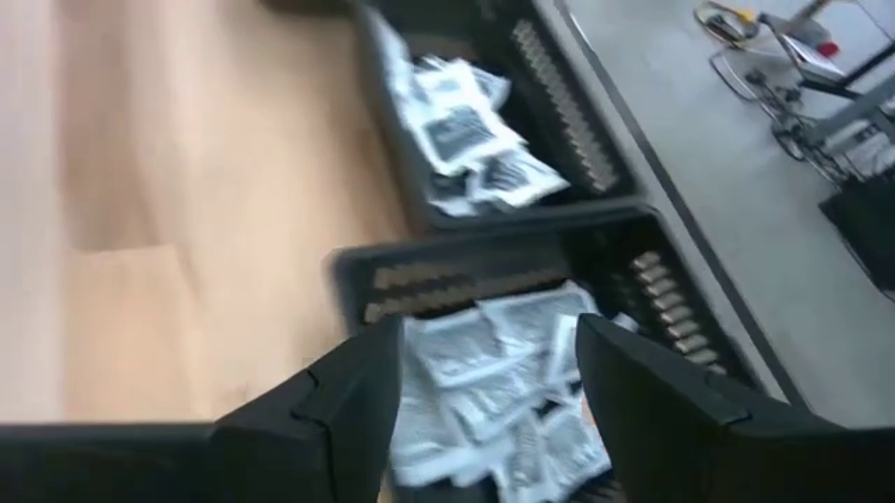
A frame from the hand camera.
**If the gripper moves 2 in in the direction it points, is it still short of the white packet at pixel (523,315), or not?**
Yes.

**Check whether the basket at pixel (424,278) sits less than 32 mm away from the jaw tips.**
No.

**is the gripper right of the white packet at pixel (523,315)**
No.

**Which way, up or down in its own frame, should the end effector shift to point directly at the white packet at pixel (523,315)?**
Down.

